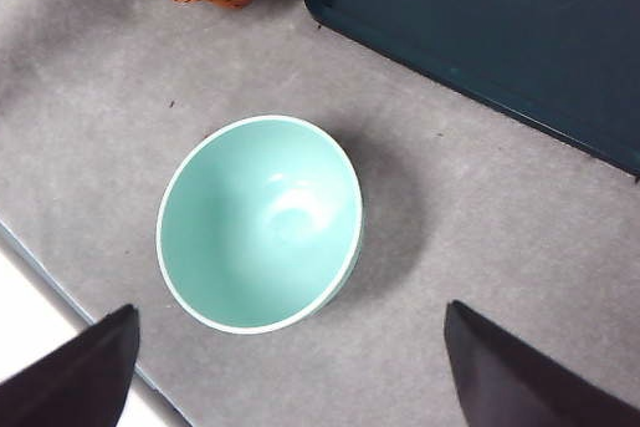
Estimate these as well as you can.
**Where does the teal bowl at 261,224 sit, left or right, with respect to the gripper?**
Left

**Along the approach vector, what's the offset from the TCP to the teal bowl at 261,224, in cm? No need to be exact.**
22 centimeters

